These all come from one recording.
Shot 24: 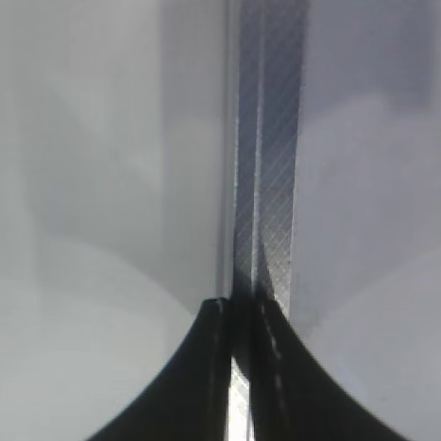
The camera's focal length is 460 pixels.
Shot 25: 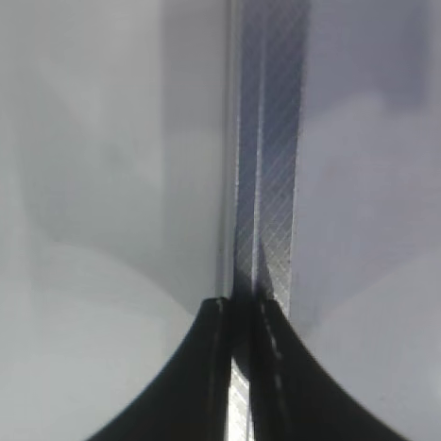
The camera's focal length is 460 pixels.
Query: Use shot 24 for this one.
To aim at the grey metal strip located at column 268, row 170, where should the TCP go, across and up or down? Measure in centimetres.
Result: 0.6 cm right / 4.4 cm up.
